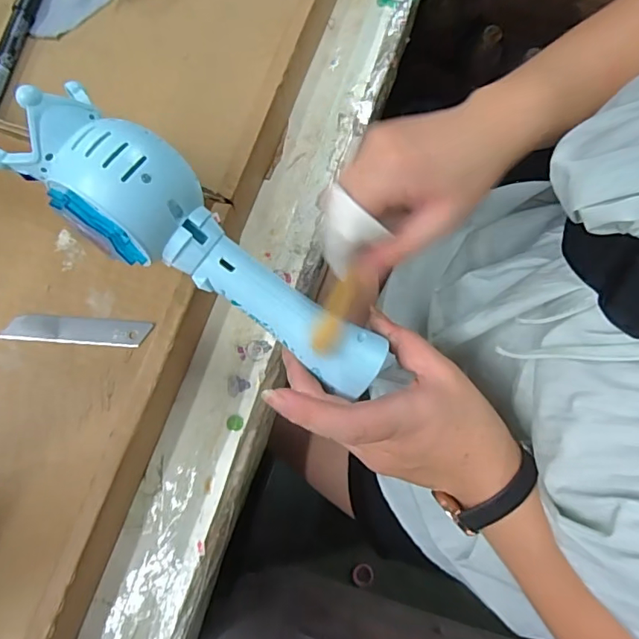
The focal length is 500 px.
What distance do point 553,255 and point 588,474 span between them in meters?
0.13

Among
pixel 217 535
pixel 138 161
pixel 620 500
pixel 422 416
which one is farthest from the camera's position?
pixel 217 535

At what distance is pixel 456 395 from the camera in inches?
11.19

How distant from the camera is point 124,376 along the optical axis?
337 millimetres

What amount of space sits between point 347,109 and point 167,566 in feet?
1.13

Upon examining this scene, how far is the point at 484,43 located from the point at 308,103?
2.141ft

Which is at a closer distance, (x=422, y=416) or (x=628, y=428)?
(x=628, y=428)

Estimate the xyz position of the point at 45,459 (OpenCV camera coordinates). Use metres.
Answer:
(-0.176, 0.089, 0.326)

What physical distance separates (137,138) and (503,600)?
40.8 centimetres

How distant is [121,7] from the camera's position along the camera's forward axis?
0.39 meters

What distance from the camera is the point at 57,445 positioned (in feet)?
1.08

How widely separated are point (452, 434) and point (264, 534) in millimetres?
751

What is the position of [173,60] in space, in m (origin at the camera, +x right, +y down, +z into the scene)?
(-0.118, -0.208, 0.385)

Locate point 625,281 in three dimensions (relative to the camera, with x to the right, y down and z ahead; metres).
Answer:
(0.138, -0.018, 0.229)

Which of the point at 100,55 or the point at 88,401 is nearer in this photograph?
the point at 88,401

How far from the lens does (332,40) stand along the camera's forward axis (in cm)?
39.9

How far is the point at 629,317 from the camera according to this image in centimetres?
23.0

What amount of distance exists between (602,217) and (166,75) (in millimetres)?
329

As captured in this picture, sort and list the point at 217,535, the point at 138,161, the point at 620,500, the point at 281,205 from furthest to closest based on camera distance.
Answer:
the point at 281,205
the point at 217,535
the point at 138,161
the point at 620,500

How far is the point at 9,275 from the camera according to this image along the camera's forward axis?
349 mm

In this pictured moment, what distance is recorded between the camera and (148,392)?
0.934ft

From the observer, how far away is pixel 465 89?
0.92 meters

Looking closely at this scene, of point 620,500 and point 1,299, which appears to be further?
point 1,299
